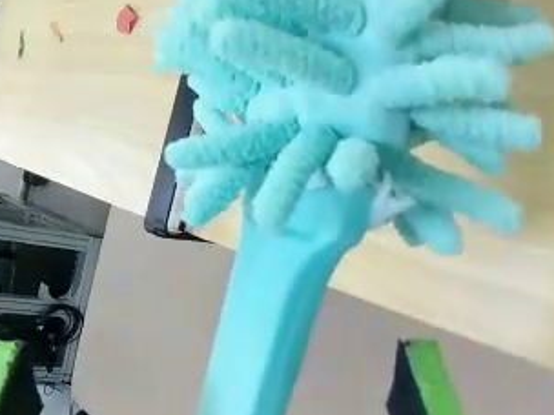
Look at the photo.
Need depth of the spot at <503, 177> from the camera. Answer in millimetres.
238 millimetres.
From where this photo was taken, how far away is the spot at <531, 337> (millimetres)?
222 millimetres.
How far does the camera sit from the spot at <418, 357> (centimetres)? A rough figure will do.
13 centimetres.
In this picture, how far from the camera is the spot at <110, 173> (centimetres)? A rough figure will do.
43 centimetres.
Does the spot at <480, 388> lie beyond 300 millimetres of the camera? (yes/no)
Yes.
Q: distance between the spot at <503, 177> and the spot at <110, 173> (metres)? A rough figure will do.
0.28 metres.
